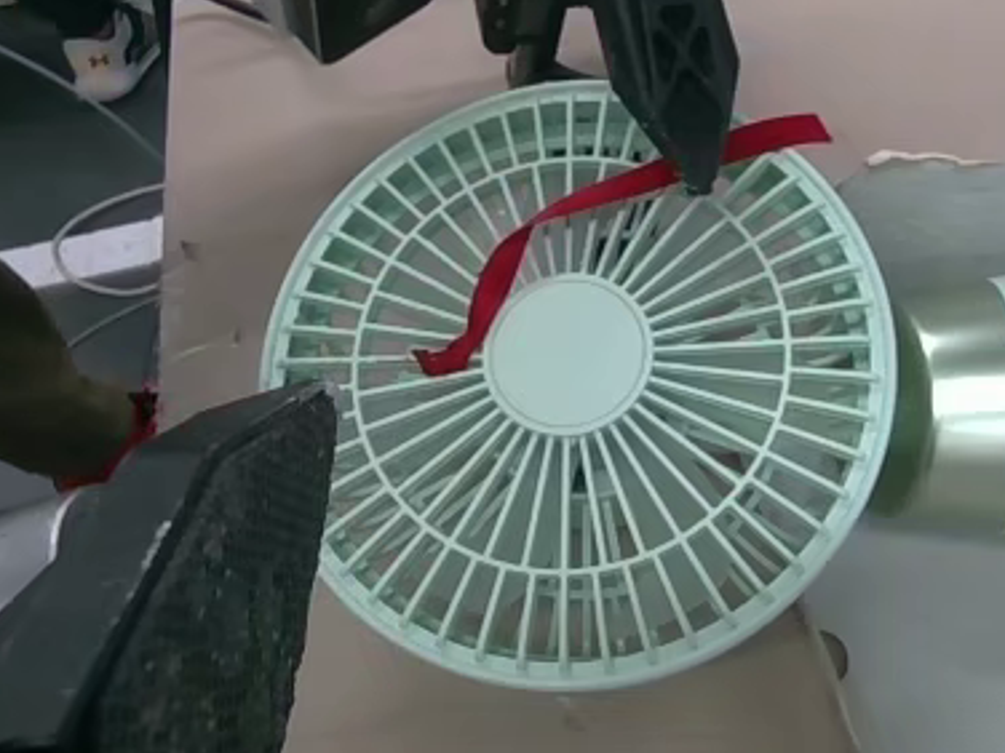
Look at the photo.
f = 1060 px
Operator: Tell me if the ribbed pale green plastic fan would slide into a 20 centimeters opening without touching the sides.
a) No b) Yes
Robot: b
Operator: distance from camera to the ribbed pale green plastic fan?
a) 15.6 centimeters b) 31.2 centimeters c) 22.0 centimeters
Robot: c
